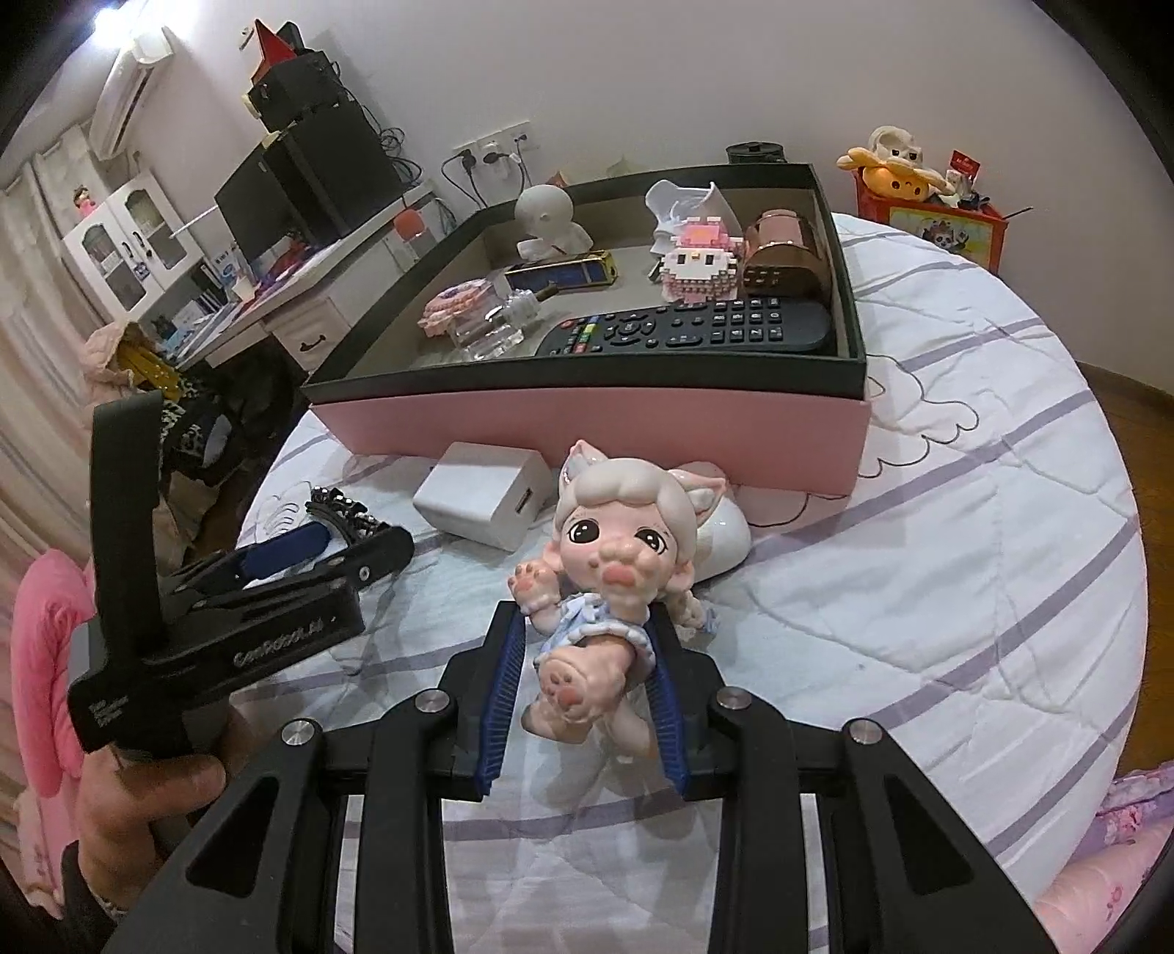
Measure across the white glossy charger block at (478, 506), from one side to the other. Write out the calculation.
Physical size ≈ 4.2 cm
Edges: (468, 539), (498, 446)
Size in pixels = sqrt((498 - 468)^2 + (539 - 446)^2) = 98 px
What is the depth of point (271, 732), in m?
0.16
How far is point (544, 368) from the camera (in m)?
0.15
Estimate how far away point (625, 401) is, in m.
0.15
